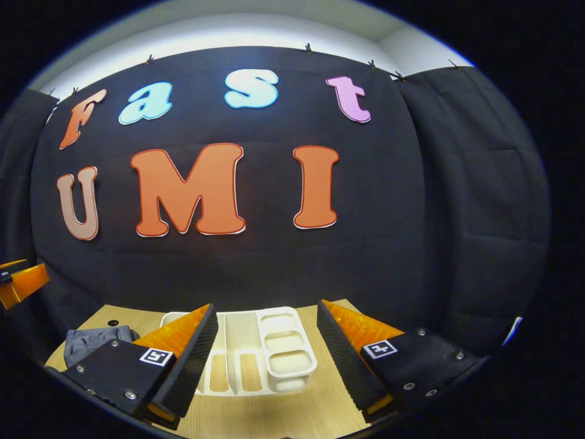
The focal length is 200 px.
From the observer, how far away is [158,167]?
1.544ft

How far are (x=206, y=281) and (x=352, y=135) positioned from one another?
31.09 inches

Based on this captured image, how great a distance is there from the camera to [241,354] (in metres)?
0.441

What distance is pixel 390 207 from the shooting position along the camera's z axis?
2.359ft

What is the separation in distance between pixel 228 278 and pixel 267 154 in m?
0.473

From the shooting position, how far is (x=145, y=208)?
18.92 inches

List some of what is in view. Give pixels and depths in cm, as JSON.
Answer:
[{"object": "bookshelf", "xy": [287, 347], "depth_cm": 35.4}]

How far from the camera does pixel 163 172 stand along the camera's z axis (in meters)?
0.478

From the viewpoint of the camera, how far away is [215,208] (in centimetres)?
54.2

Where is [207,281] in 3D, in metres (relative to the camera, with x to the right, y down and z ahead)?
(-0.284, 0.245, 0.592)

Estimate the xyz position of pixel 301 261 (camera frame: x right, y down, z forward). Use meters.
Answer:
(0.033, 0.164, 0.658)

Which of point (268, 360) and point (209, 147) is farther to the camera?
point (209, 147)

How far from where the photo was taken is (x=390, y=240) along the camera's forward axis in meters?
0.740

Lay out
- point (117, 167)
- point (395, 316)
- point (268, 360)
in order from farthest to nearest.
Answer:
point (395, 316), point (117, 167), point (268, 360)

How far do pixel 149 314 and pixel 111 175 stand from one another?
64.3 centimetres

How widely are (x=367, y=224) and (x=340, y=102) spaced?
53.7 centimetres

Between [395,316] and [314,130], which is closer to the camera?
[314,130]

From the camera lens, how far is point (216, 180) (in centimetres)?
52.7
